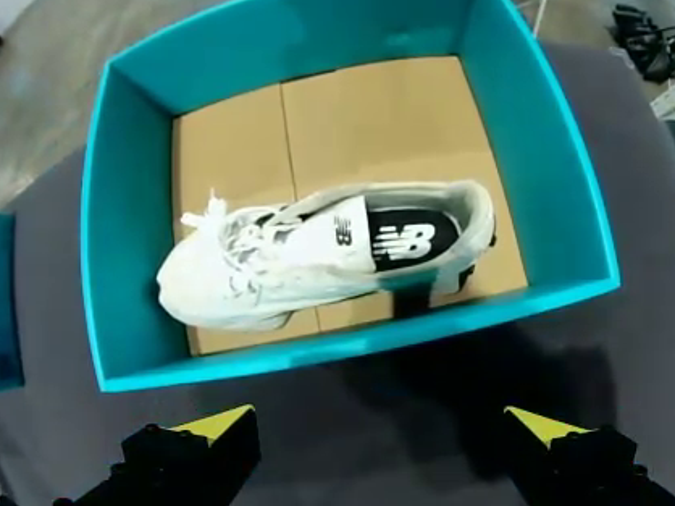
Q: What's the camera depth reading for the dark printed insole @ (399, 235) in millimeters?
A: 277mm.
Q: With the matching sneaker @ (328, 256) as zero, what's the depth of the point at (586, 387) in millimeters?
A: 57mm.
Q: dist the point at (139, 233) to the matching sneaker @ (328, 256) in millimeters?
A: 197mm.
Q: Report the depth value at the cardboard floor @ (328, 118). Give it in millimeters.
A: 346mm.
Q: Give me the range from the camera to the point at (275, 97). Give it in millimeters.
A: 357mm.
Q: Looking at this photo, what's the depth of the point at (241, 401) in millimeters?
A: 318mm.
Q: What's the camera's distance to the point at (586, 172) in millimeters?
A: 178mm.
